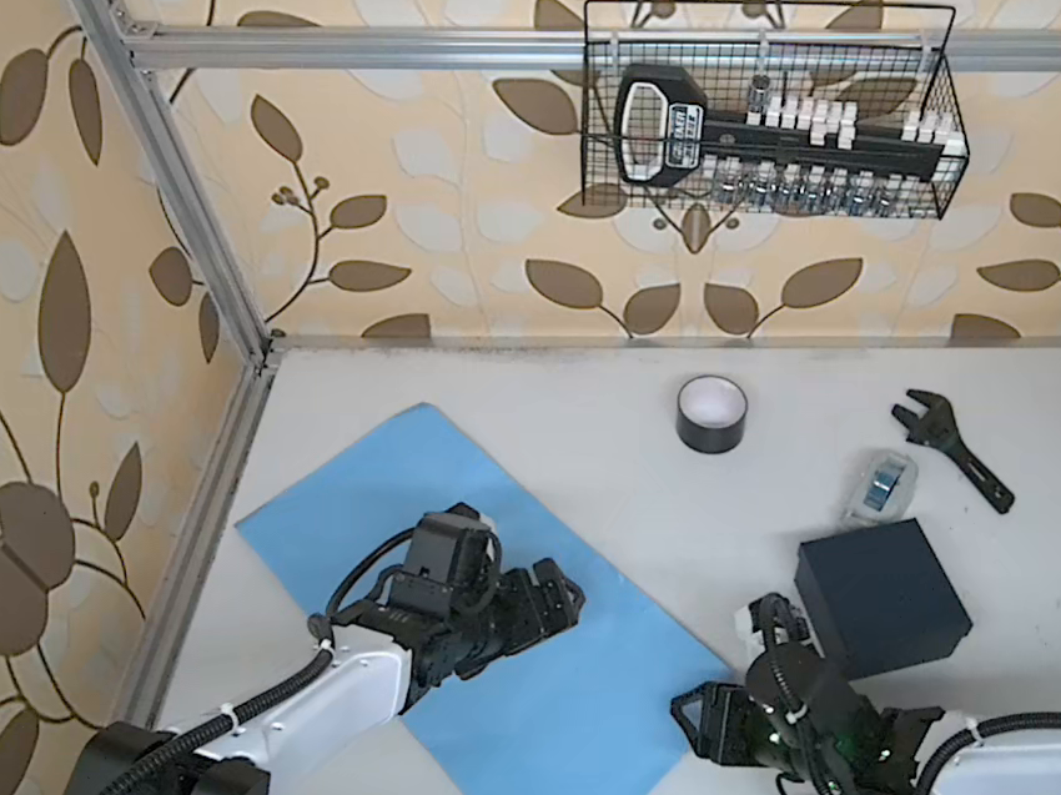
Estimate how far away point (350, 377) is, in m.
1.223
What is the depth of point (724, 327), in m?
1.254
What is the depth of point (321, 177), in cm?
107.5
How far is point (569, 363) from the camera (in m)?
1.213
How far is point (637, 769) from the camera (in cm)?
88.0
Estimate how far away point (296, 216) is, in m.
1.112
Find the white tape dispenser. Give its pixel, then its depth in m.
(883, 489), 1.021 m
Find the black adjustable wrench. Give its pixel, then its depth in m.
(936, 426), 1.127 m
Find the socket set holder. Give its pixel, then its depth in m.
(785, 154), 0.858 m
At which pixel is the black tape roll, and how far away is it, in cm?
(710, 408), 114.5 cm
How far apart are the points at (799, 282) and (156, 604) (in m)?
0.862
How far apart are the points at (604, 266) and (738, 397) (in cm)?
24.1
